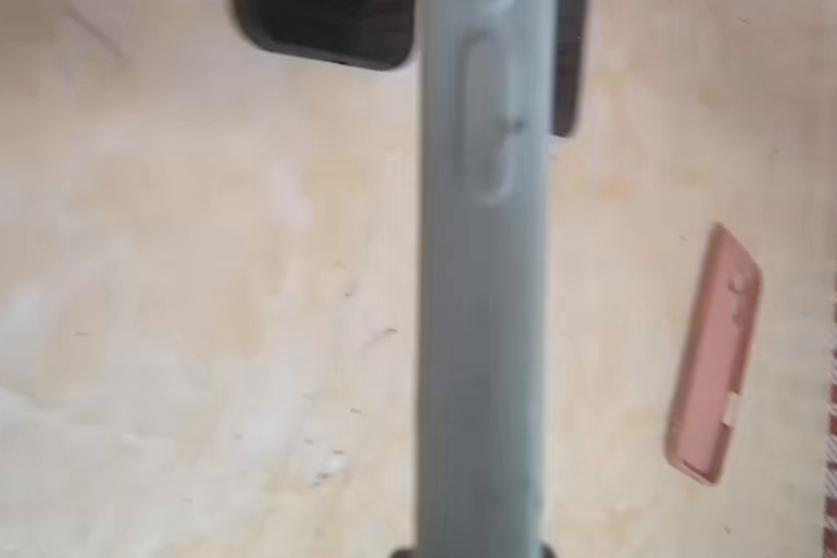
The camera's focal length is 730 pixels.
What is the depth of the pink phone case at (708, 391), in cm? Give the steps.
Real span ~ 15.2 cm
Edges: (690, 475), (740, 244)
Span in pixels = sqrt((740 - 690)**2 + (475 - 244)**2) = 236 px
Distance from the camera = focal length * real span / span in pixels = 730 * 15.2 / 236 = 47.0 cm
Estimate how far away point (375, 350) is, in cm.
27.9
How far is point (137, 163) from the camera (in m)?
0.209
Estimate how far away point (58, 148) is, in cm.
19.4
